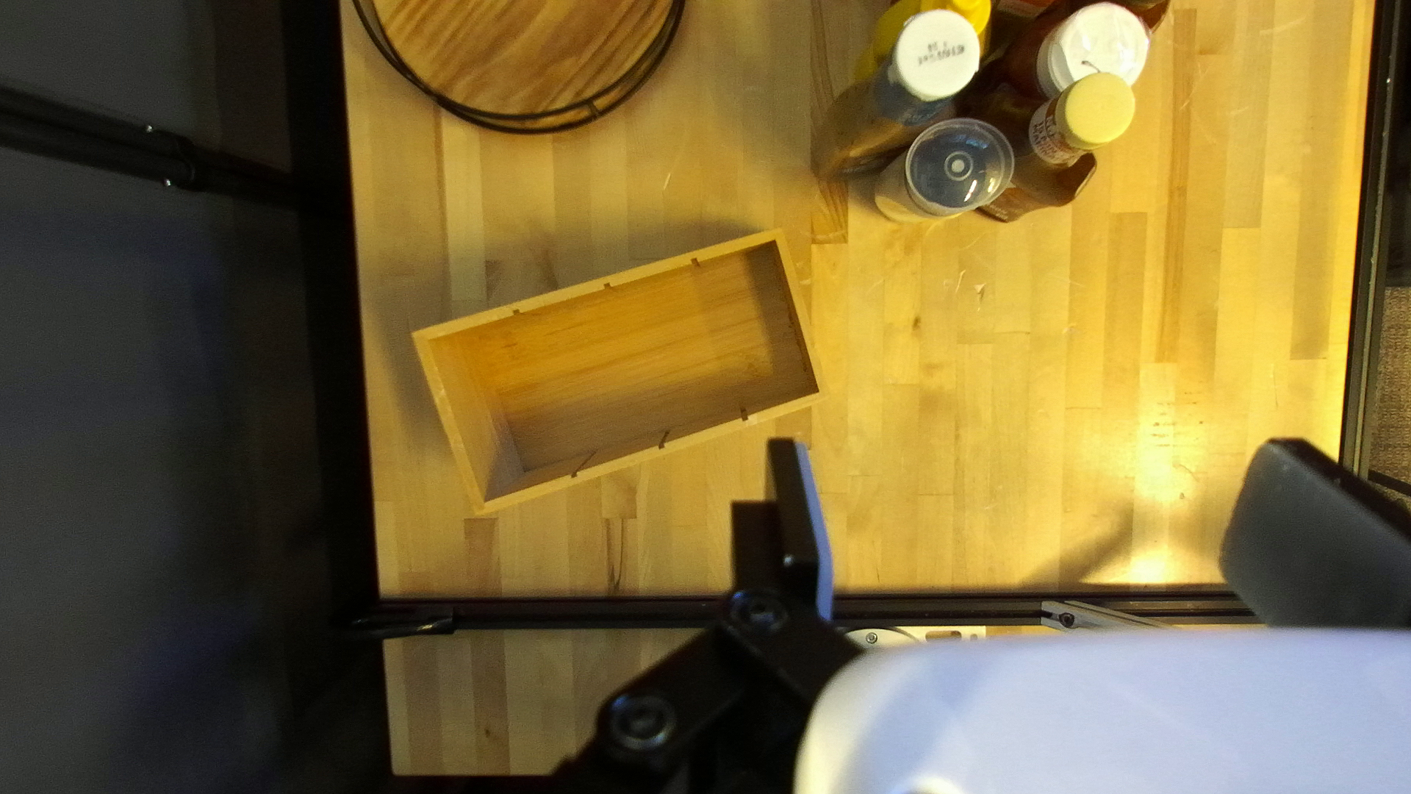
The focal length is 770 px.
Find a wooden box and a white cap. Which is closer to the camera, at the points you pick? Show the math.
Wooden box: at (619, 367), depth ~ 60.2 cm
White cap: at (938, 43), depth ~ 37.5 cm
Comparison: 37.5 < 60.2
Answer: white cap
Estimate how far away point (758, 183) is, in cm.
59.0
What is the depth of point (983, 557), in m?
0.620
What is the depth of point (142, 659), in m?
0.572
